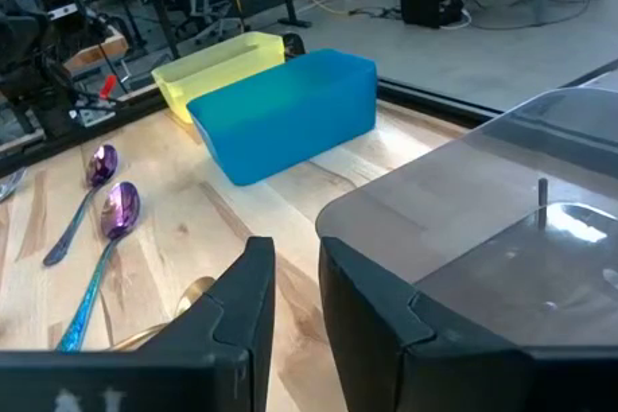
Input: The distance from the gripper fingertips to the purple spoon at (103, 162) is what (inches)?
Output: Close to 16.8 in.
